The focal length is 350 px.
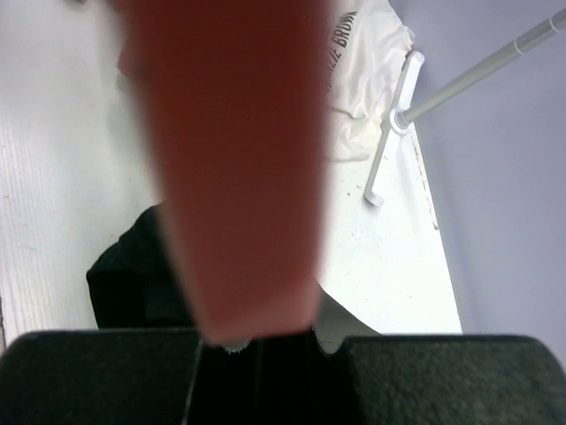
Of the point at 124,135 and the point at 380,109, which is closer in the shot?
the point at 124,135

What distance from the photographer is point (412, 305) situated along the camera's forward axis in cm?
63.6

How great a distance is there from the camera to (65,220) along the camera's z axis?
409mm

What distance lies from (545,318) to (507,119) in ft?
1.148

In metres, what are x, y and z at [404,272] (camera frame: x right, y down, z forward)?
(0.211, 0.100, 0.641)

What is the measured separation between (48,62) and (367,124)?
1.629 ft

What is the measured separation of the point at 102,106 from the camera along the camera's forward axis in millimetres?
448

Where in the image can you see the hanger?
(229, 159)

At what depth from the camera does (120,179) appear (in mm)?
445

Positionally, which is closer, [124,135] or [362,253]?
[124,135]

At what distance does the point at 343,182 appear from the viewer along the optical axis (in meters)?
0.610

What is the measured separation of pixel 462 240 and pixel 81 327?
0.671m

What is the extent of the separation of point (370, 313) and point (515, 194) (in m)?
0.330

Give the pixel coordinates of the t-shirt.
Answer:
[133, 283]

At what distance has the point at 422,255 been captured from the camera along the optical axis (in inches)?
26.35

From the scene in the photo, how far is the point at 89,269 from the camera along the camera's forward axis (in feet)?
1.324

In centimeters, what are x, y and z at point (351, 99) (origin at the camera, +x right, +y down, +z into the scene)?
(11.0, -21.2, 62.3)

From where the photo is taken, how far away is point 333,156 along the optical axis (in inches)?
23.72
